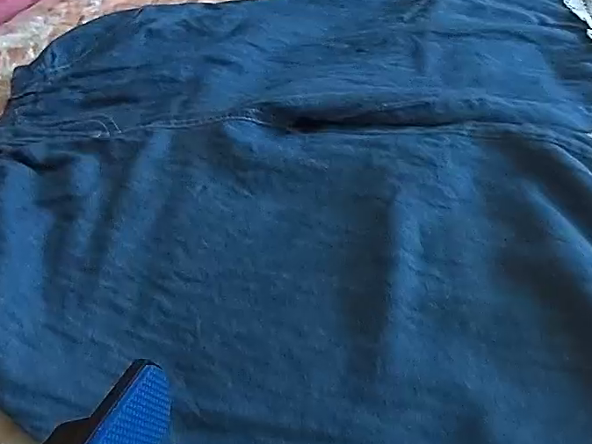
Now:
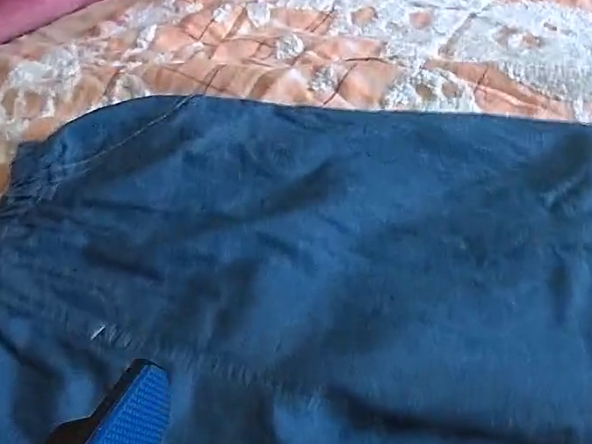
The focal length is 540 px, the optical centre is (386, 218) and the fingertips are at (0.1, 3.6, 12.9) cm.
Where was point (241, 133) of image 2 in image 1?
[184, 15]
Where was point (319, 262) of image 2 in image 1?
[247, 67]
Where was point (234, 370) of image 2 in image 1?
[195, 121]
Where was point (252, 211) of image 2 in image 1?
[198, 50]
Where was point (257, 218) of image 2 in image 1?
[202, 50]
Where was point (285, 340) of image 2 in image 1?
[230, 103]
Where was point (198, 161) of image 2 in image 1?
[155, 33]
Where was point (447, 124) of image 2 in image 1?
out of view
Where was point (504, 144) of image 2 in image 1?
out of view
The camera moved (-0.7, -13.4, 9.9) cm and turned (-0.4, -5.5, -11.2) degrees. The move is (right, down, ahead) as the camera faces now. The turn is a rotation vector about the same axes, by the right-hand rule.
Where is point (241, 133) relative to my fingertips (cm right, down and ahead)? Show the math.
Match in image 1: (184, 15)
Lens distortion: too large to triangulate
Depth by eye ≈ 28.4 cm
Right of the camera ≈ -7.9 cm
Down from the camera ≈ -4.6 cm
Offset = (right, down, depth) - fingertips = (-7.9, -4.6, 28.4) - (0.1, 3.6, 12.9) = (-8.0, -8.2, 15.5) cm
Between the fingers? no
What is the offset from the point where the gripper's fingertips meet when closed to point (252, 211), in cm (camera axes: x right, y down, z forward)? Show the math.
Match in image 1: (198, 50)
Lens distortion: too large to triangulate
Depth by eye ≈ 25.5 cm
Right of the camera ≈ -6.5 cm
Down from the camera ≈ -0.3 cm
Offset = (right, down, depth) - fingertips = (-6.5, -0.3, 25.5) - (0.1, 3.6, 12.9) = (-6.6, -3.9, 12.6) cm
Between the fingers? no
